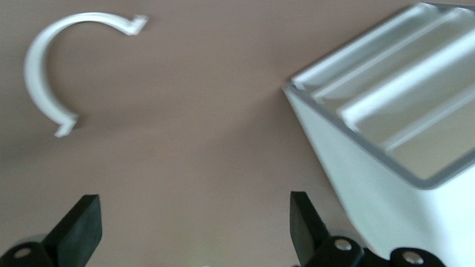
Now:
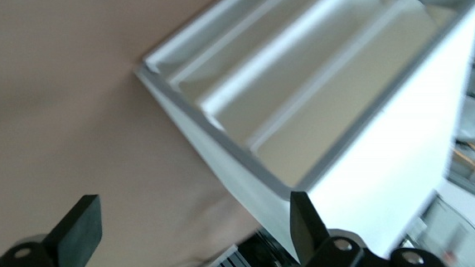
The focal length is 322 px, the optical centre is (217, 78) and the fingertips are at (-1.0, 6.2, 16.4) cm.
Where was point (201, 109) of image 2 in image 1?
[340, 116]
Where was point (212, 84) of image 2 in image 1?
[352, 99]
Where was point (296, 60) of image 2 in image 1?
[437, 85]
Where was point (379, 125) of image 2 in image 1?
out of view
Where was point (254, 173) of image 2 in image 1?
[389, 166]
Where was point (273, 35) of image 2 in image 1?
[414, 60]
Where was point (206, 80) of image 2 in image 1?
[346, 97]
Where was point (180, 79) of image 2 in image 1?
[322, 94]
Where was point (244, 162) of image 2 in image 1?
[379, 157]
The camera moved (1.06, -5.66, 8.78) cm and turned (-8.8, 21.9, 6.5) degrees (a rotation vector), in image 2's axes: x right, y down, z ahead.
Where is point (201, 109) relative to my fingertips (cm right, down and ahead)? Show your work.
In image 1: (340, 116)
Lens distortion: small
Without the rotation = (340, 116) rotated by (8.8, -21.9, -6.5) degrees = (212, 59)
Parallax in y = 59 - 109 = -50 px
Pixels from centre = 59 - 78 = -19 px
Depth = (focal length × move down - pixels from centre × move ahead) / parallax = (322 × (-5.66) - (-19) × 8.78) / (-50) = (-1822.52 - (-166.82)) / (-50) = -1655.7 / (-50) = 33.1 cm
Right of the camera = (x - centre x) × depth / focal length = (201 - 217) × 33.1 / 322 = -1.6 cm
Down from the camera = (y - centre y) × depth / focal length = (109 - 78) × 33.1 / 322 = 3.2 cm
From the fingertips = (right, down, depth) - fingertips = (-1.6, 3.2, 33.1) - (-1.0, 6.2, 16.4) = (-0.6, -3.0, 16.7) cm
Between the fingers? no
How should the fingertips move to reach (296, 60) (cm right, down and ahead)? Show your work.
In image 1: (437, 85)
Lens distortion: small
Without the rotation = (437, 85) rotated by (8.8, -21.9, -6.5) degrees = (287, 23)
Parallax in y = 23 - 60 = -37 px
Pixels from centre = 23 - 78 = -55 px
Depth = (focal length × move down - pixels from centre × move ahead) / parallax = (322 × (-5.66) - (-55) × 8.78) / (-37) = (-1822.52 - (-482.9)) / (-37) = -1339.62 / (-37) = 36.2 cm
Right of the camera = (x - centre x) × depth / focal length = (296 - 217) × 36.2 / 322 = 8.9 cm
Down from the camera = (y - centre y) × depth / focal length = (60 - 78) × 36.2 / 322 = -2.0 cm
From the fingertips = (right, down, depth) - fingertips = (8.9, -2.0, 36.2) - (-1.0, 6.2, 16.4) = (9.9, -8.2, 19.8) cm
Between the fingers? no
